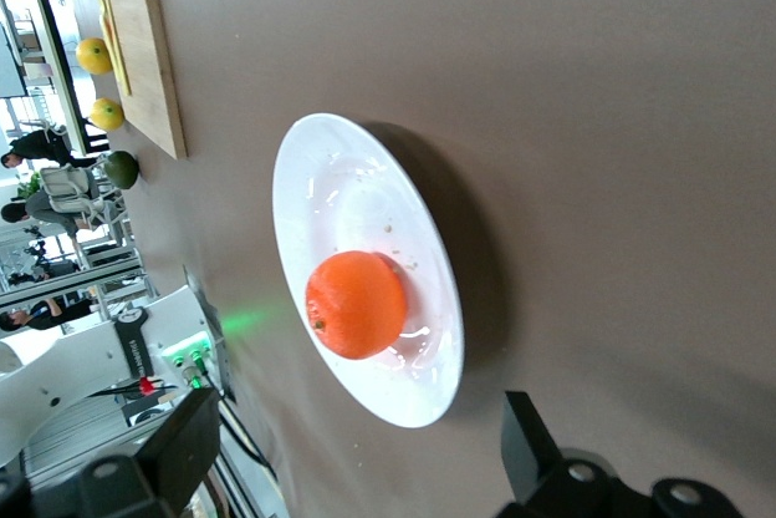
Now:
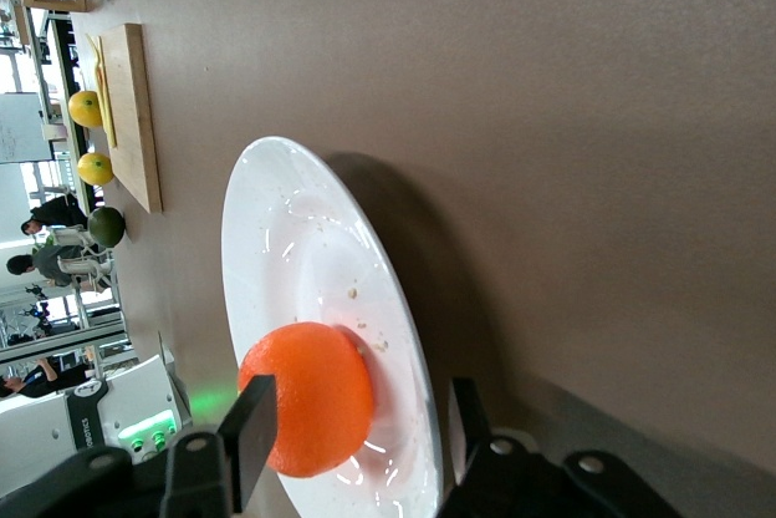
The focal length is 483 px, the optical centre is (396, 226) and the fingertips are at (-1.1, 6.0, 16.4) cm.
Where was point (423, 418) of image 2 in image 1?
[450, 314]
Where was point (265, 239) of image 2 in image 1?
[310, 187]
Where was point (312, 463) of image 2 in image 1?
[366, 348]
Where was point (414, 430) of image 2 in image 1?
[438, 323]
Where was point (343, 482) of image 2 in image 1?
[382, 365]
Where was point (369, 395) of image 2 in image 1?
[403, 301]
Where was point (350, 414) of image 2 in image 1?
[390, 314]
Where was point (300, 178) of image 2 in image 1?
[345, 143]
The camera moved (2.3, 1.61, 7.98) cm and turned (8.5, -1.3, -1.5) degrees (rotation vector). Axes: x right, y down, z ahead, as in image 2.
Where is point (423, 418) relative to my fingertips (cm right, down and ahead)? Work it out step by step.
Match in image 1: (450, 314)
Lens distortion: small
Without the rotation = (450, 314) rotated by (-8.5, 1.3, 1.5) degrees = (460, 393)
Parallax in x = 460 − 423 = 37 px
Pixels from centre = 460 − 396 = 64 px
Depth = (focal length × move right − pixels from centre × move ahead) / parallax = (483 × 2.3 − 64 × 7.98) / 37 = (1110.9 − 510.72) / 37 = 600.18 / 37 = 16.2 cm
Right of the camera = (x − centre x) × depth / focal length = (423 − 396) × 16.2 / 483 = 0.9 cm
Down from the camera = (y − centre y) × depth / focal length = (418 − 226) × 16.2 / 483 = 6.4 cm
From the fingertips = (right, down, depth) − fingertips = (0.9, 6.4, 16.2) − (-1.1, 6.0, 16.4) = (2.0, 0.4, -0.2) cm
Between the fingers? yes
